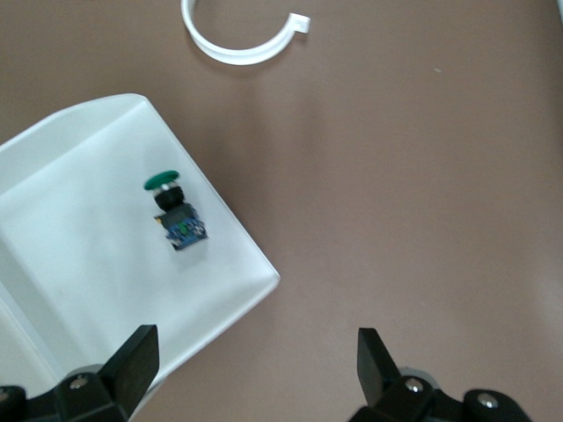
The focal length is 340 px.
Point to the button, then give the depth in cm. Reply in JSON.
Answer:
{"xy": [176, 216], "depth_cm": 34.0}

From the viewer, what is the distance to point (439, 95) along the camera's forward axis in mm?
475

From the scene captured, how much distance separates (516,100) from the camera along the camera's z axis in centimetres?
47.7

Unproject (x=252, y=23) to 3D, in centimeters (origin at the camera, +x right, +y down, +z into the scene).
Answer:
(-4.4, -27.1, 48.4)

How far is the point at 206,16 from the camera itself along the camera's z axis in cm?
48.4

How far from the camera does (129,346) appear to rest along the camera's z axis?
0.422 ft

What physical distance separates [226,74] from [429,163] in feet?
1.000

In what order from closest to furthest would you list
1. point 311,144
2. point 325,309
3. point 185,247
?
point 185,247
point 325,309
point 311,144

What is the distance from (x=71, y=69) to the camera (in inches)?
18.41

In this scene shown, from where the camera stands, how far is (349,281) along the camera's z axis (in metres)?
0.436

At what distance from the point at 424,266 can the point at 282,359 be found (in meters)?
0.216

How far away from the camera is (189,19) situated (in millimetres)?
463

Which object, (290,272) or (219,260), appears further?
(290,272)

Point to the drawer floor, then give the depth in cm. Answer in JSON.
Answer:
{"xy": [71, 220], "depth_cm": 36.8}

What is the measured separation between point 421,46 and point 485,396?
506 mm

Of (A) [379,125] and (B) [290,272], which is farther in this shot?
(A) [379,125]

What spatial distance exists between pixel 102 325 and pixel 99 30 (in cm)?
40.3

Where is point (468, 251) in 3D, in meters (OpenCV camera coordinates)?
(0.243, 0.052, 0.445)

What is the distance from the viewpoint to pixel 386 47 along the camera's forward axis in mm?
484
